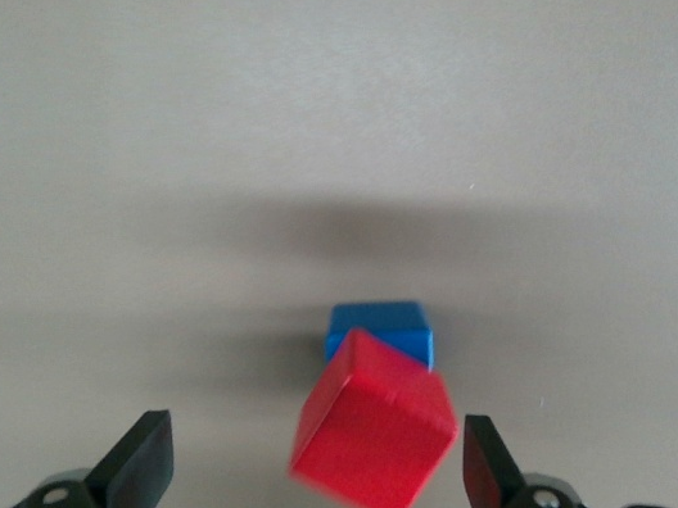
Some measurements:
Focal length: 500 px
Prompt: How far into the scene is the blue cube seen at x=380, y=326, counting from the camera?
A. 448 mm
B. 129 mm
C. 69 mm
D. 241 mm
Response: D. 241 mm

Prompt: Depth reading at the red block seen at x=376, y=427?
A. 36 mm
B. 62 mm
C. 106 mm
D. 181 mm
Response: D. 181 mm

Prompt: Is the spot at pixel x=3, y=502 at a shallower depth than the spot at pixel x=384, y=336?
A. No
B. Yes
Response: A. No

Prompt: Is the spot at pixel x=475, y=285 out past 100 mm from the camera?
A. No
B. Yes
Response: B. Yes

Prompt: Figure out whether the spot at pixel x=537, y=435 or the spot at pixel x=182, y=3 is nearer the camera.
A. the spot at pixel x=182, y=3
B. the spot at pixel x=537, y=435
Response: A. the spot at pixel x=182, y=3

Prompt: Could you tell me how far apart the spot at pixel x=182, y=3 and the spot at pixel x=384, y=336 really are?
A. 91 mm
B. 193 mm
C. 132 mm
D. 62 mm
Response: B. 193 mm

